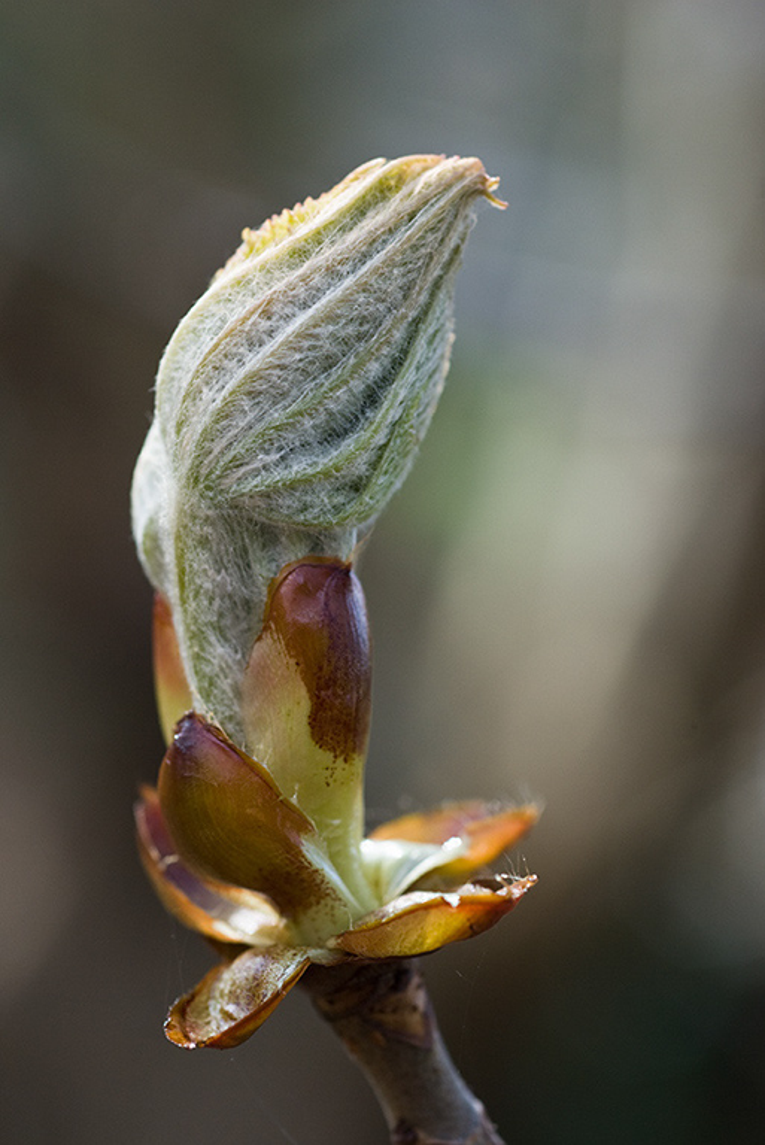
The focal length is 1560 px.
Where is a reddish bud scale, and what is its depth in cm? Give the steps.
Position in the image: (327, 649)
Endpoints: (307, 562), (351, 758)
Size in the image = sqrt((351 - 307)^2 + (758 - 562)^2) = 201 px
Physical size: about 1.4 cm
Distance from the camera = focal length * physical size / size in the image = 1560 * 1.4 / 201 = 10.9 cm
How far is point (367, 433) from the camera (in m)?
0.111
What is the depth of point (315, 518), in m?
0.112
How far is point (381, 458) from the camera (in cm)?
11.2
